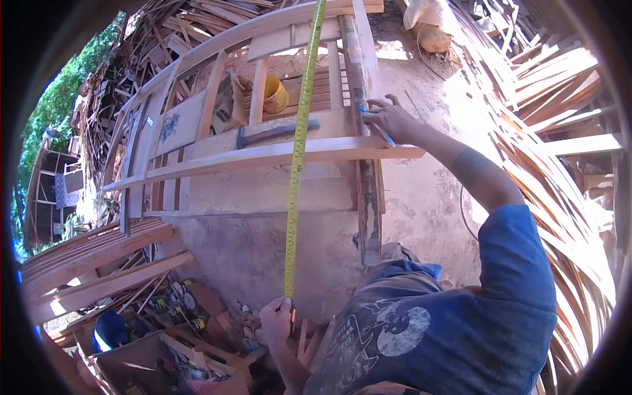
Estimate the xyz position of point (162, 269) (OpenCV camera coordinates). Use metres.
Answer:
(-1.879, 0.772, 1.746)

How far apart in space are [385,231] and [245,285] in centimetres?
120.3

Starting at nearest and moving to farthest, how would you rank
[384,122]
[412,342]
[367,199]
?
1. [412,342]
2. [384,122]
3. [367,199]

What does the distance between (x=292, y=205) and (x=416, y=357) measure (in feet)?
1.06

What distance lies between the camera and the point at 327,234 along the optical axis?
1261 mm

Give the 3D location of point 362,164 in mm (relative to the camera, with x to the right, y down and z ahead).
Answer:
(117, -110, 563)

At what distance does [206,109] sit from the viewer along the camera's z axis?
0.81 metres

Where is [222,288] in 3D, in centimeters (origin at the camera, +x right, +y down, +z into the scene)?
(-89.3, 75.7, 154.1)

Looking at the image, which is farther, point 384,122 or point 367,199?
point 367,199

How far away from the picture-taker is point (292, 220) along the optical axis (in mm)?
394

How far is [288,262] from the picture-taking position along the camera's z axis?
0.42m

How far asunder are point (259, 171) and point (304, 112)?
0.39 m

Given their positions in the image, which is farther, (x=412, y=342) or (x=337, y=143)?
(x=337, y=143)

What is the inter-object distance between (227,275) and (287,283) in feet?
4.60

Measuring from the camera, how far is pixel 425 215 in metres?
1.27

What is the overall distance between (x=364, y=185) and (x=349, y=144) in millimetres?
127

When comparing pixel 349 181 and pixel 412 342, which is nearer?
pixel 412 342

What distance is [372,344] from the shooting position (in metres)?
0.20

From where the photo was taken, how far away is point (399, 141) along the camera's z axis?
0.38 m

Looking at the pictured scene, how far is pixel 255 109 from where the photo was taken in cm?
72.7

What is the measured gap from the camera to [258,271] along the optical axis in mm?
1482

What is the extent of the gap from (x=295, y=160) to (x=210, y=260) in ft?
5.58

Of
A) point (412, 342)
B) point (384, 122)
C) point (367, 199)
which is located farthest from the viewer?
point (367, 199)
